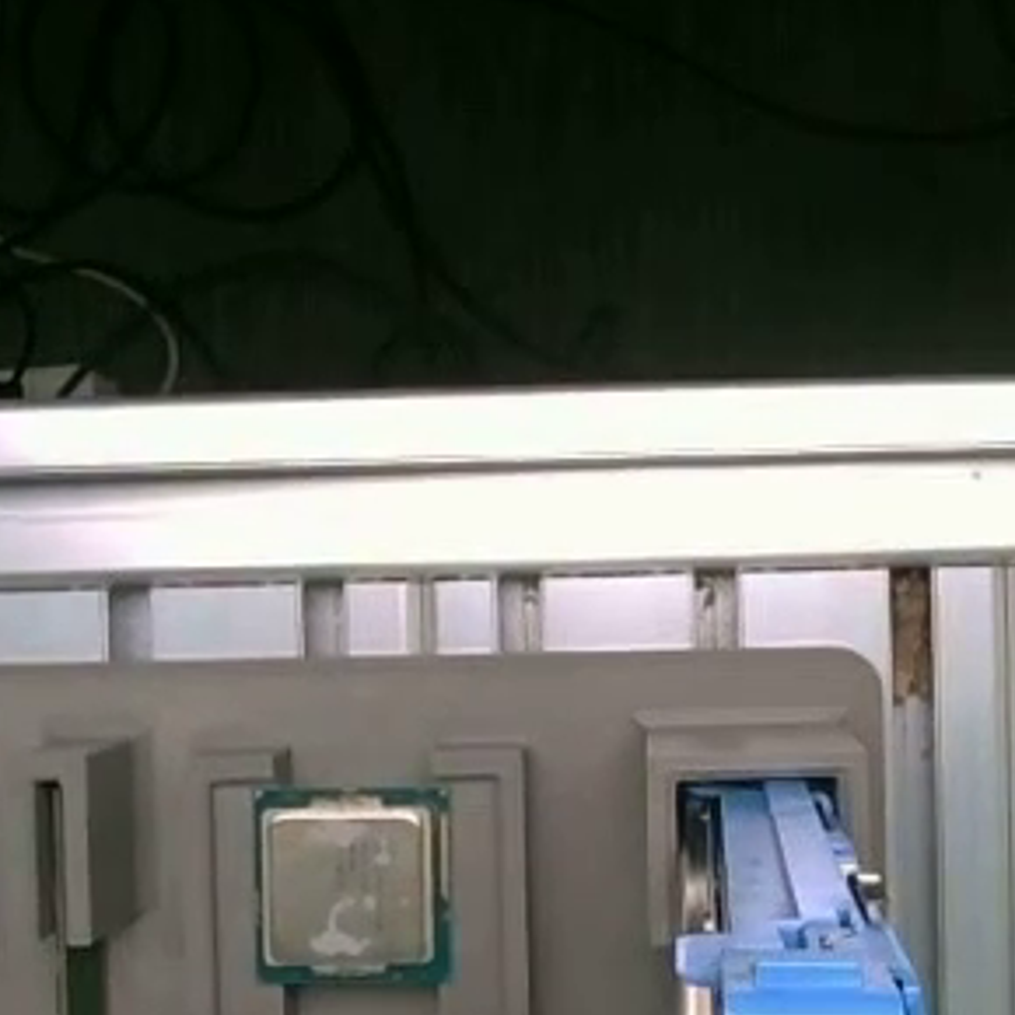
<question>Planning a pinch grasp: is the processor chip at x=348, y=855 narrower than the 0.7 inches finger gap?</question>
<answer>No</answer>
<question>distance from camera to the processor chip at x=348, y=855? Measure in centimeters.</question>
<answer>Depth: 26.2 centimeters.</answer>
